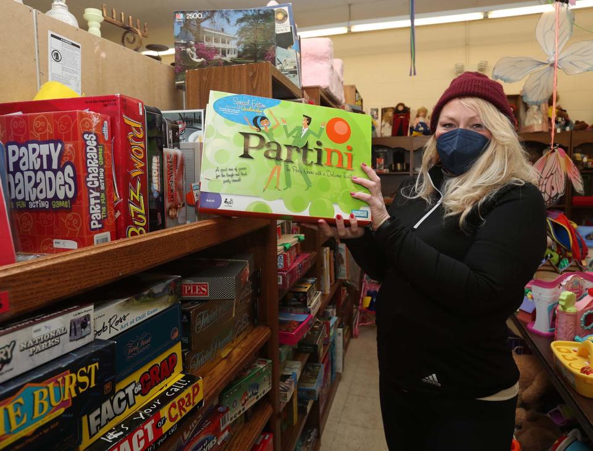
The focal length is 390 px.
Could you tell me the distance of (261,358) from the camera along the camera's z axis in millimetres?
1444

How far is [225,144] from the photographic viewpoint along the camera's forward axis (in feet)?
3.02

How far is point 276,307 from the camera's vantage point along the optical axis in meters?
1.44

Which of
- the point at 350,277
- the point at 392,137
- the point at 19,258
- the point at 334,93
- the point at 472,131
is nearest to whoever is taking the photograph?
the point at 19,258

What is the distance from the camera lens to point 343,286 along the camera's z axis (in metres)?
3.88

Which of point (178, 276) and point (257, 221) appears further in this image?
point (257, 221)

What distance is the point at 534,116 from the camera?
4.91 metres

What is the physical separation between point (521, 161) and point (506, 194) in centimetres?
18

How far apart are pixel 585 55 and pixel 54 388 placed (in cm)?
284

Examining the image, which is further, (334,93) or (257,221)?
(334,93)

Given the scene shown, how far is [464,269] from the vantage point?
40.9 inches

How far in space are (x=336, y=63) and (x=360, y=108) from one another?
105 centimetres

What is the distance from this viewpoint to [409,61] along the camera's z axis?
563 centimetres

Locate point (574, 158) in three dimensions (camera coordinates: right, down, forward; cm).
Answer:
(348, -83, 482)

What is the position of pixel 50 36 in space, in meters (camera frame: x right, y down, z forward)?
(-0.67, -0.52, 1.05)

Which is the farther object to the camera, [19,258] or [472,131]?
[472,131]

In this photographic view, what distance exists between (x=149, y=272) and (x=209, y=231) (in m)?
0.19

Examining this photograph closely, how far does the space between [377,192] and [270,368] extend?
780 millimetres

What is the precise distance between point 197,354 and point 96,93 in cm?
87

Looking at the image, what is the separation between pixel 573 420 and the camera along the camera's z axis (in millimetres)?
1948

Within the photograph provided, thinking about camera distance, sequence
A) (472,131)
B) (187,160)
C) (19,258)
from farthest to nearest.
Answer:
(472,131) > (187,160) > (19,258)

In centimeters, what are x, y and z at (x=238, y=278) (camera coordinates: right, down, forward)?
(-17, 15, 112)

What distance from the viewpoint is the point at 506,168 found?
45.3 inches
